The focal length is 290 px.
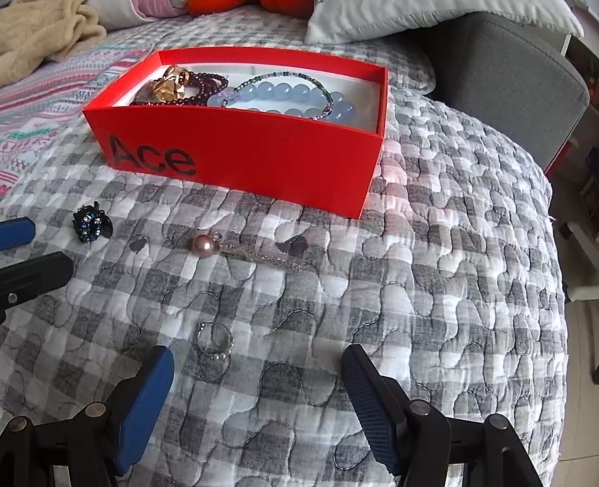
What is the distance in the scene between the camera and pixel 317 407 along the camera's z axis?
0.351 feet

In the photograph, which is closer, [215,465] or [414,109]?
[215,465]

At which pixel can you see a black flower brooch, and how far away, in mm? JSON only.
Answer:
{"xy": [92, 224], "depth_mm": 137}

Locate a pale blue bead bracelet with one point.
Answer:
(282, 94)

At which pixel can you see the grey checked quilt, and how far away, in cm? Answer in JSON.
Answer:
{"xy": [435, 286], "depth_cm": 14.4}

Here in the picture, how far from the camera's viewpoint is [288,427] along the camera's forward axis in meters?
0.10

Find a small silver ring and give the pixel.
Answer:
[215, 339]

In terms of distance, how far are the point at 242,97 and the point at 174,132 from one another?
49mm

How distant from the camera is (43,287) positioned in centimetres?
9.9

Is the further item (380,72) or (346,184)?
(380,72)

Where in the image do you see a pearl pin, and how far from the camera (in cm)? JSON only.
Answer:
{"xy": [203, 242], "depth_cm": 14.0}

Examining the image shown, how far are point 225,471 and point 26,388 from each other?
11.6 cm

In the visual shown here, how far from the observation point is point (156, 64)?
187 mm

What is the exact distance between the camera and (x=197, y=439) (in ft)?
0.31

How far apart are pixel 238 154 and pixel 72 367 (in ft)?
0.46

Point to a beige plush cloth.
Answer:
(25, 42)

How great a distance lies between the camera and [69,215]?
0.15 meters

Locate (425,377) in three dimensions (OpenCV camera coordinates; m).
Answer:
(0.061, 0.059, 0.117)

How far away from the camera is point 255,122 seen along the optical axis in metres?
0.13

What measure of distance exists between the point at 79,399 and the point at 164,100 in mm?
187

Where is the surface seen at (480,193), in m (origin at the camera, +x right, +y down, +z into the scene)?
(0.138, -0.041, 0.189)

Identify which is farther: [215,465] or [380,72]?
[380,72]

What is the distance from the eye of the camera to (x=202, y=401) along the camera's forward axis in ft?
0.34
